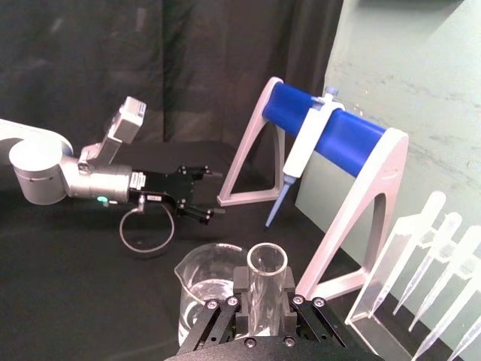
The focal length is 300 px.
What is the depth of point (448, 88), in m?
0.638
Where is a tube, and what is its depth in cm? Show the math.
Location: (266, 282)
Endpoints: (249, 289), (282, 289)
Size in the image = 282 - 249 = 33 px
True size ≈ 1.6 cm
Depth = focal length × true size / size in the image = 300 × 1.6 / 33 = 14.5 cm
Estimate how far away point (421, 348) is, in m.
0.348
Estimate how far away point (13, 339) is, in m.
0.340
